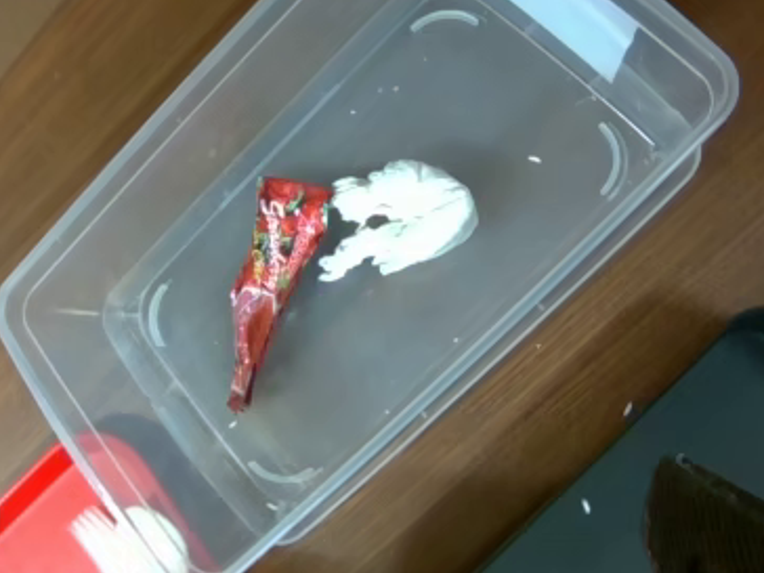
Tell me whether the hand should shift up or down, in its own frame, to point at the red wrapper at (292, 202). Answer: down
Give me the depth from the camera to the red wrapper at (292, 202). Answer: 38.7 cm
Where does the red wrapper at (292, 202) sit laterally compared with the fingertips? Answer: left: 1.6 cm
